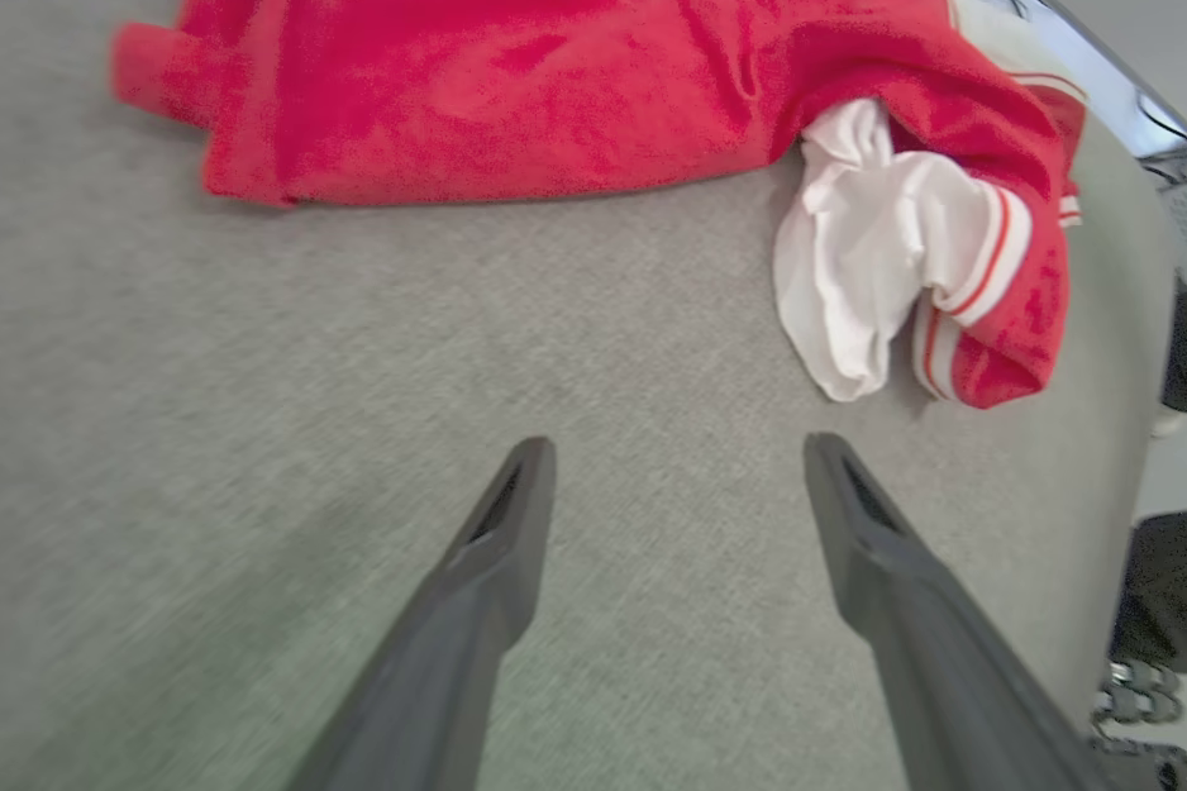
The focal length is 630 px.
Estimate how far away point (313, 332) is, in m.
0.158
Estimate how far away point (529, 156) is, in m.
0.185
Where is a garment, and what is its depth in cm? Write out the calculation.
Position in the image: (511, 62)
Edge pixels: (209, 133), (1070, 173)
Size in the image = sqrt((1070 - 209)^2 + (173 - 133)^2) = 862 px
Actual size ≈ 26.4 cm
Distance = focal length * actual size / size in the image = 630 * 26.4 / 862 = 19.3 cm
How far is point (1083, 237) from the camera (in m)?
0.368
